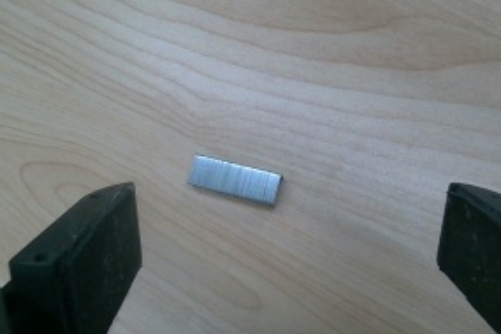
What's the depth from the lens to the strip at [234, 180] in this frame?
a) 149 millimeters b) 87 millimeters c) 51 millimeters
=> a) 149 millimeters
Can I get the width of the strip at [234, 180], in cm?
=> 1.2 centimeters
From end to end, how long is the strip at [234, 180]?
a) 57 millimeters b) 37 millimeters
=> b) 37 millimeters
